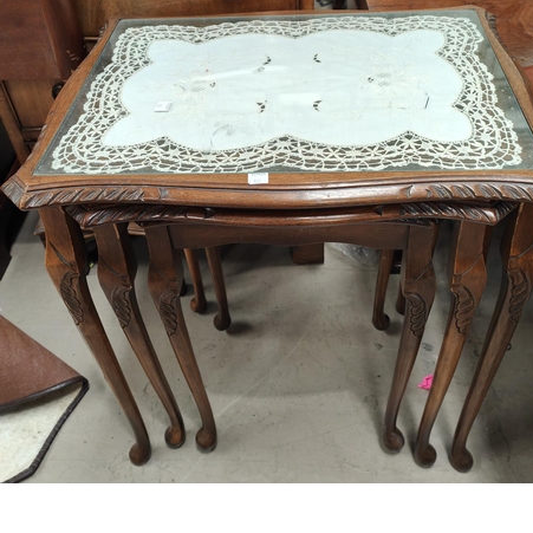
[request] How long is the white lace doily at pixel (292, 101), measured along its longest visible side? Reply in plain English.
[reply] I make the white lace doily at pixel (292, 101) about 45.0cm.
